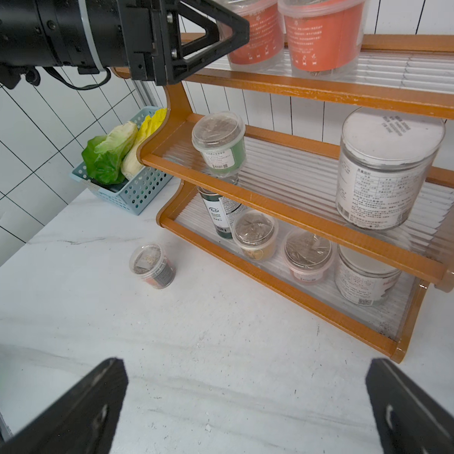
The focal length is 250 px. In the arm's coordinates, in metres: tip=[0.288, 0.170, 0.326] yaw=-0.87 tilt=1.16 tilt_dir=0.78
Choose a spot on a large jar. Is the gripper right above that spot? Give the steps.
Large jar: at (384, 169)
Going straight down, the gripper lands at: (289, 430)
Offset right in the picture ≈ 0.112 m
Offset up in the picture ≈ 0.159 m
Picture right, in the arm's axes = (cos(yaw), sin(yaw)) = (cos(-0.87), sin(-0.87)) = (0.645, -0.764)
Picture up, in the arm's axes = (-sin(yaw), cos(yaw)) = (0.764, 0.645)
Move = offset right · picture right + offset up · picture up = 0.112 · (0.645, -0.764) + 0.159 · (0.764, 0.645) = (0.194, 0.017) m
Target = tip + move = (0.288, 0.170) + (0.194, 0.017) = (0.482, 0.187) m
Distance to move = √(0.194² + 0.017²) = 0.195 m
Lined up (within 0.02 m)? 0.195 ≥ 0.02, so no
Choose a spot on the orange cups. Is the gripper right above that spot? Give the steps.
Orange cups: at (321, 34)
Going straight down, the gripper lands at: (289, 430)
Offset right in the picture ≈ 0.066 m
Offset up in the picture ≈ 0.223 m
Picture right, in the arm's axes = (cos(yaw), sin(yaw)) = (cos(-0.87), sin(-0.87)) = (0.645, -0.764)
Picture up, in the arm's axes = (-sin(yaw), cos(yaw)) = (0.764, 0.645)
Move = offset right · picture right + offset up · picture up = 0.066 · (0.645, -0.764) + 0.223 · (0.764, 0.645) = (0.213, 0.093) m
Target = tip + move = (0.288, 0.170) + (0.213, 0.093) = (0.501, 0.263) m
Distance to move = √(0.213² + 0.093²) = 0.232 m
Lined up (within 0.02 m)? 0.232 ≥ 0.02, so no
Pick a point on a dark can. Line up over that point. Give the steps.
Dark can: at (219, 212)
Going straight down, the gripper lands at: (289, 430)
Offset right in the picture ≈ -0.090 m
Offset up in the picture ≈ 0.283 m
Picture right, in the arm's axes = (cos(yaw), sin(yaw)) = (cos(-0.87), sin(-0.87)) = (0.645, -0.764)
Picture up, in the arm's axes = (-sin(yaw), cos(yaw)) = (0.764, 0.645)
Move = offset right · picture right + offset up · picture up = -0.090 · (0.645, -0.764) + 0.283 · (0.764, 0.645) = (0.158, 0.251) m
Target = tip + move = (0.288, 0.170) + (0.158, 0.251) = (0.446, 0.421) m
Distance to move = √(0.158² + 0.251²) = 0.297 m
Lined up before the move (within 0.02 m)? 0.297 ≥ 0.02, so no
